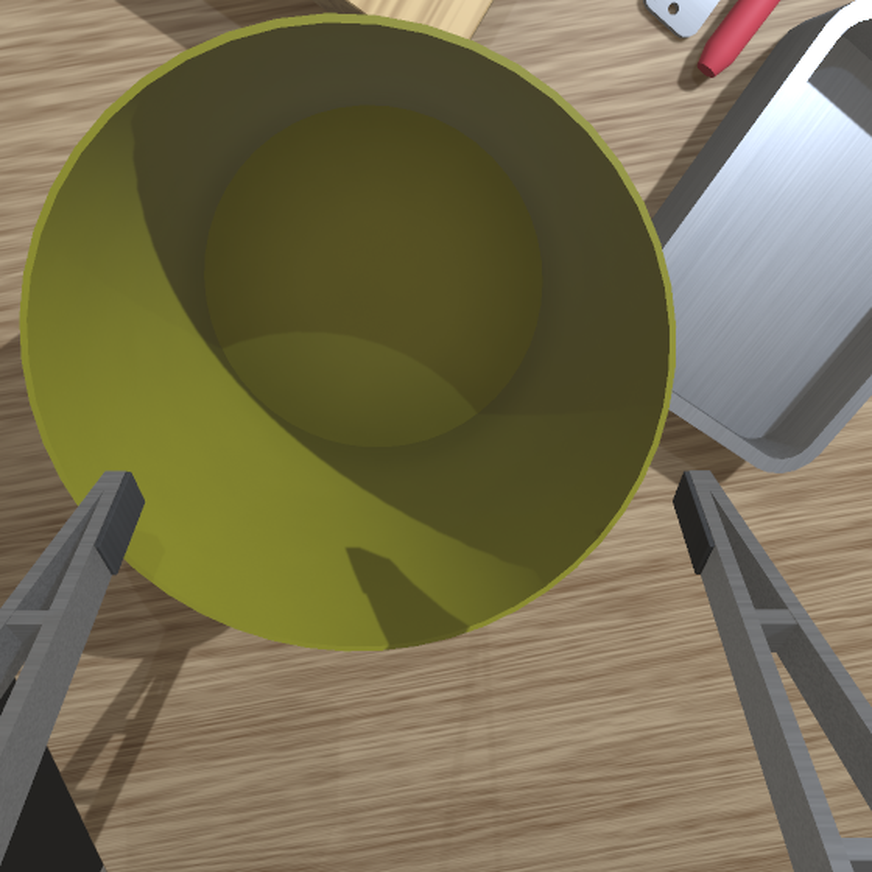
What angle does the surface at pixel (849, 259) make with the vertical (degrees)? 90
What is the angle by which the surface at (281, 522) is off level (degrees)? 90
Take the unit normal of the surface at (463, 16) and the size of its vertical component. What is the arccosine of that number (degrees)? 0
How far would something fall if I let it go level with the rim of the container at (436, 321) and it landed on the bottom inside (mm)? 134
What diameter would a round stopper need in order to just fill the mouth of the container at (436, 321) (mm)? 134
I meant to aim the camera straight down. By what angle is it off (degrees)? 21
